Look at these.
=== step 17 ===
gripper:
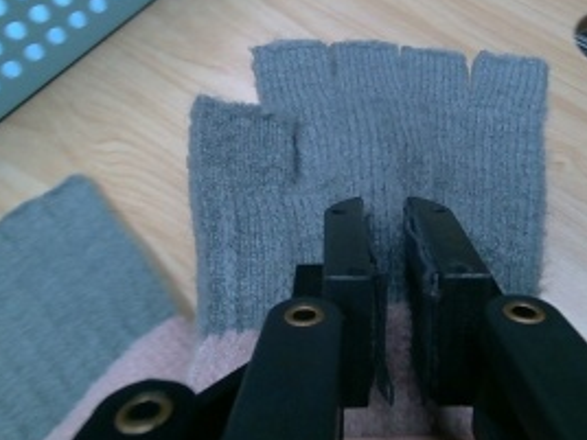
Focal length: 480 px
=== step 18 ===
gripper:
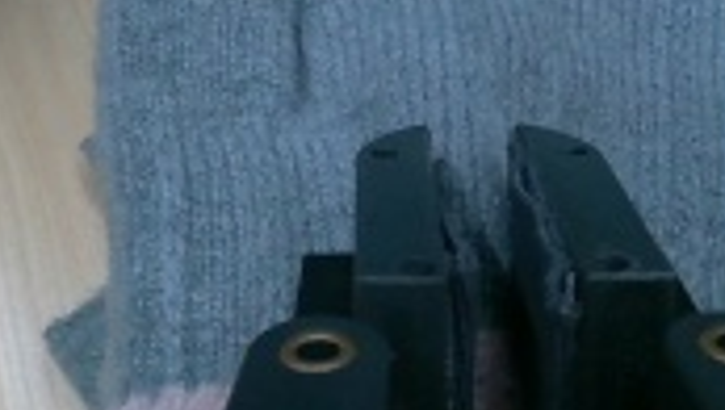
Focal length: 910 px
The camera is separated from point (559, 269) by 8.2 cm.
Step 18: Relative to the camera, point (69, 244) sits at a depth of 22.0 cm.
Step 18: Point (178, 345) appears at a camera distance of 11.7 cm.
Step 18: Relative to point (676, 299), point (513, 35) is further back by 6.3 cm.
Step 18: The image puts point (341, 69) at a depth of 13.5 cm.
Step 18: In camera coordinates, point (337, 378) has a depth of 6.8 cm.
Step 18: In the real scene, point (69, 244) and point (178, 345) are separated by 11.3 cm, point to point.
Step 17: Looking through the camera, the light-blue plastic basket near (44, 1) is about 26.1 cm away.
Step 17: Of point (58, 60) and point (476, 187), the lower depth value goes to point (476, 187).
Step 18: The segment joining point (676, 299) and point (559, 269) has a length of 1.0 cm.
